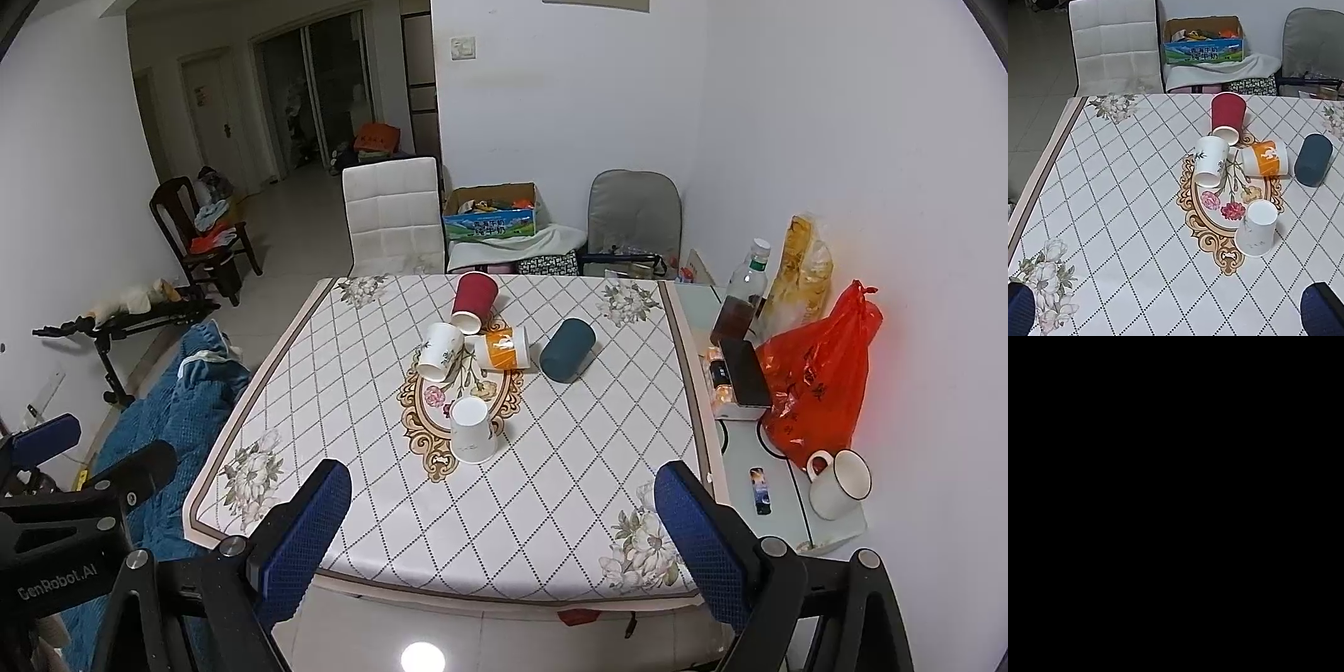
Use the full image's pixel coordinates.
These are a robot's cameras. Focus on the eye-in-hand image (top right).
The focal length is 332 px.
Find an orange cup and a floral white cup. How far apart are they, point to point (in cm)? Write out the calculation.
Orange cup: at (1267, 157), depth ≈ 63.9 cm
Floral white cup: at (1210, 162), depth ≈ 65.1 cm
Difference across the image ≈ 11.4 cm
Depth difference = 65.1 − 63.9 = 1.2 cm
Straight-line distance = √(difference across the image² + depth difference²) = √(11.4² + 1.2²) = 11.5 cm
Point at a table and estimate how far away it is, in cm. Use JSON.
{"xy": [1110, 243], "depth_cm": 60.3}
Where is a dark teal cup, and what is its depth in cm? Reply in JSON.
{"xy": [1313, 160], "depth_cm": 64.0}
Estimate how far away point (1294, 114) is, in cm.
83.2
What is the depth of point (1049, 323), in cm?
50.0
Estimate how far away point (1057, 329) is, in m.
0.493
